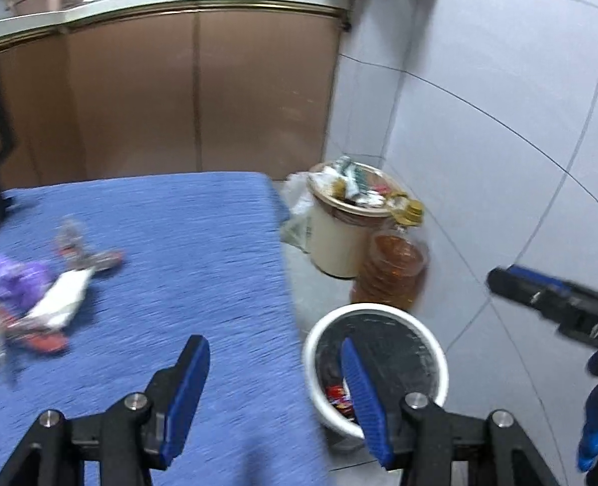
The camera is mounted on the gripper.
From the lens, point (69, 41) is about 625 millimetres away.
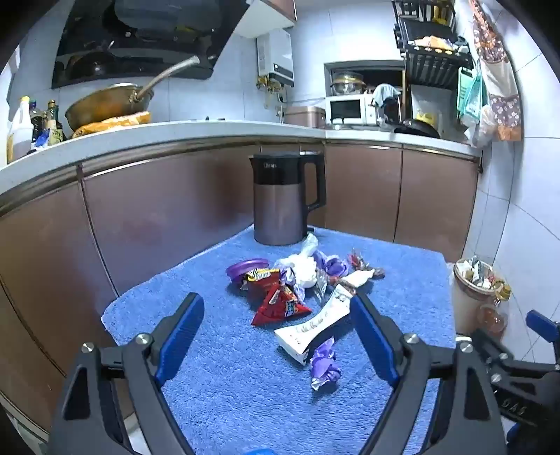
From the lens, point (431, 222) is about 952 millimetres away.
